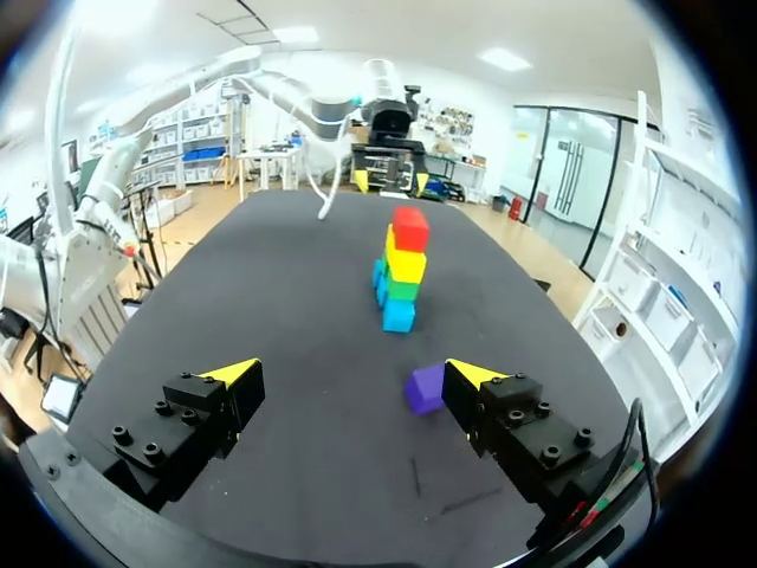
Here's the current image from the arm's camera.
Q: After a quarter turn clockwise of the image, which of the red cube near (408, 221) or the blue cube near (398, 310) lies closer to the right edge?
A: The red cube
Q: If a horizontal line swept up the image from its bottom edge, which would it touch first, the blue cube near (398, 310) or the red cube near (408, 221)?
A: The blue cube
